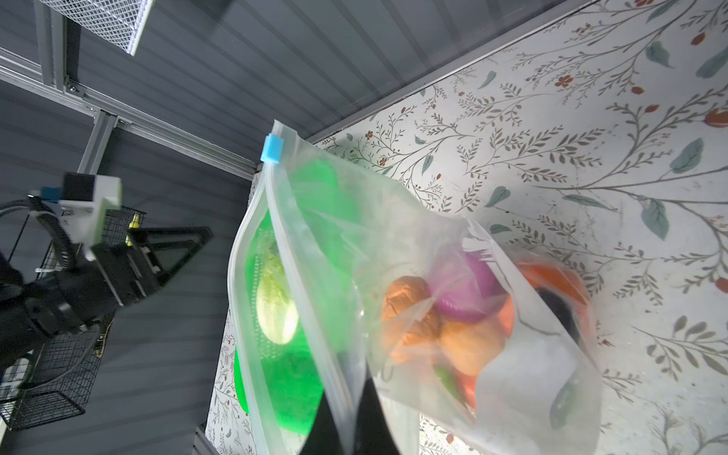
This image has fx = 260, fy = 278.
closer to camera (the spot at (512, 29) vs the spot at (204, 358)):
The spot at (512, 29).
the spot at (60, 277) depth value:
24.8 cm.
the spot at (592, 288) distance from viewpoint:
24.4 cm.
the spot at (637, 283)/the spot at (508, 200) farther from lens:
The spot at (508, 200).
